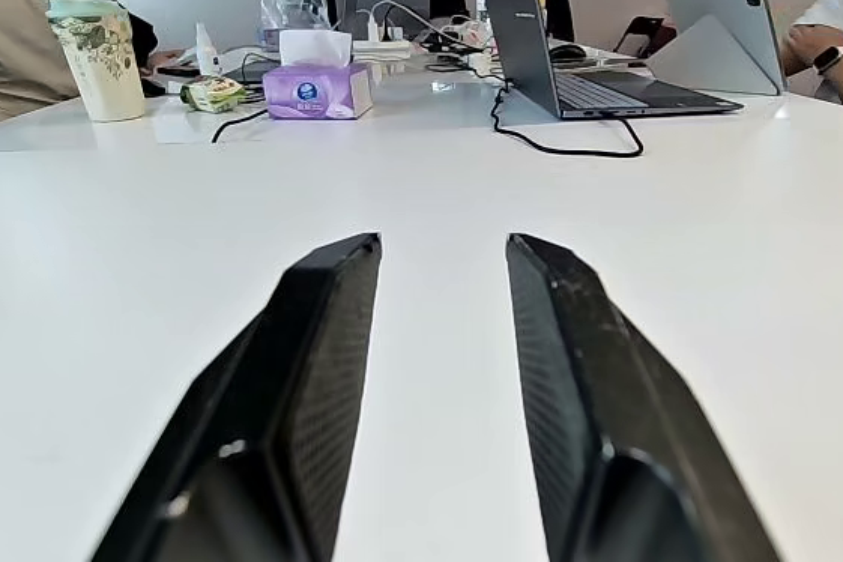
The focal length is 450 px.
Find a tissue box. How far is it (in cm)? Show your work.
Pixel: (301, 92)
Edge pixels: (265, 93), (370, 91)
Size in the image = √((370 - 265)² + (93 - 91)²) = 105 px
Physical size ≈ 14.0 cm
Depth = focal length × physical size / size in the image = 450 × 14.0 / 105 = 60.0 cm
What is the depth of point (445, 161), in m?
0.462
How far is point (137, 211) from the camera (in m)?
0.359
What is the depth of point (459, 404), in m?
0.183
